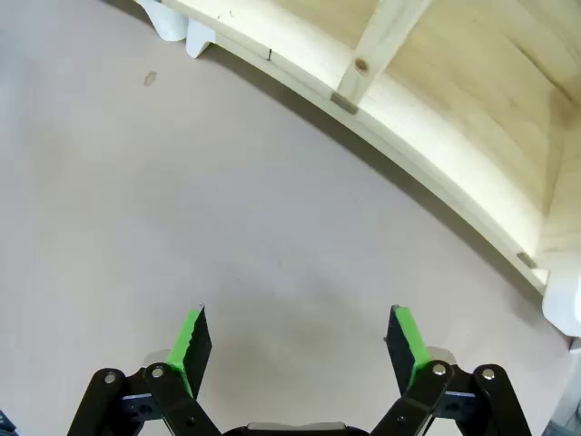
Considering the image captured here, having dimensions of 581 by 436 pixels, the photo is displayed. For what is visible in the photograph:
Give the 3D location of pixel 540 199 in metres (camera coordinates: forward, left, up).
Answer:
(0.219, -0.204, 0.021)

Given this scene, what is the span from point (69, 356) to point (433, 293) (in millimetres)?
318

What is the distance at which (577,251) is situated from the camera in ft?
0.550

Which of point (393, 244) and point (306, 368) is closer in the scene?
point (306, 368)

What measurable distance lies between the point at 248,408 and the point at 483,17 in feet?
1.317

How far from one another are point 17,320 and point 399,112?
35.9 centimetres

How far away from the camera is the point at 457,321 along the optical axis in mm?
265

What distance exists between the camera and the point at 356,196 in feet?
0.882

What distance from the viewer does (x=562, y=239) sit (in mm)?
188

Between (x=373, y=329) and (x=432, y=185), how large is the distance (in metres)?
0.123

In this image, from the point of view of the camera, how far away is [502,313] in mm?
273

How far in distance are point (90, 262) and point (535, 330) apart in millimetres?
437

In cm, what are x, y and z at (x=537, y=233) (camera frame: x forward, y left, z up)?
(21.4, -19.5, -0.7)

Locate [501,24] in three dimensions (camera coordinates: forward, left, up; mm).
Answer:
(223, -194, 188)

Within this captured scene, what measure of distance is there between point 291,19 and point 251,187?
13.5 centimetres

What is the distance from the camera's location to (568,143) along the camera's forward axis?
227 millimetres

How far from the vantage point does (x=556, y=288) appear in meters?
0.212

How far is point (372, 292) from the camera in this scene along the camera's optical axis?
0.259 metres

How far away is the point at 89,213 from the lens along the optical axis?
0.237 metres

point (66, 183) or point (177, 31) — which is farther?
point (177, 31)

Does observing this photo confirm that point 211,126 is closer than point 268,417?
No
